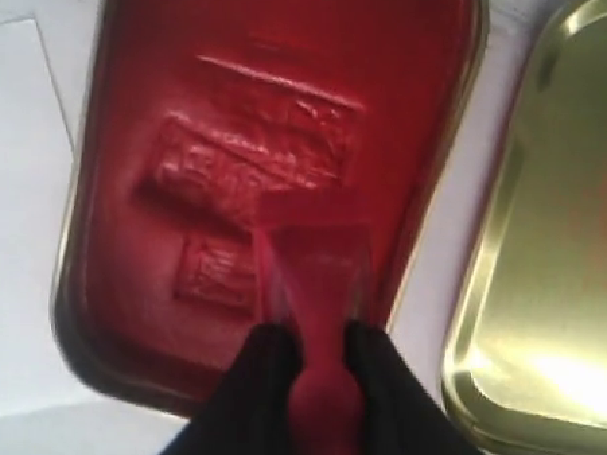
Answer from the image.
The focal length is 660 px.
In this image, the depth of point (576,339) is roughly 19.3 cm.
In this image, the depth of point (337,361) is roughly 10.0 cm.
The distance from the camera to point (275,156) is 16.6 cm.
